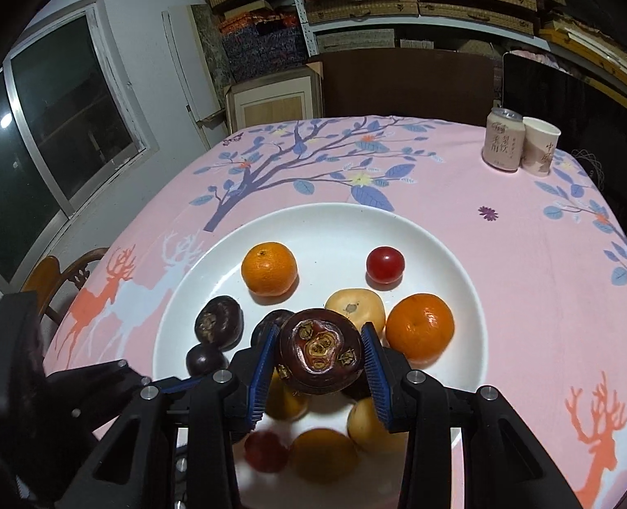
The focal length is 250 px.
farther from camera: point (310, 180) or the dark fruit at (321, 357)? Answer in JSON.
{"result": "point (310, 180)"}
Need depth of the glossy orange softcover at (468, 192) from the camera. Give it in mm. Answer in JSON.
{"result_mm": null}
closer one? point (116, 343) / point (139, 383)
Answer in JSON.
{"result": "point (139, 383)"}
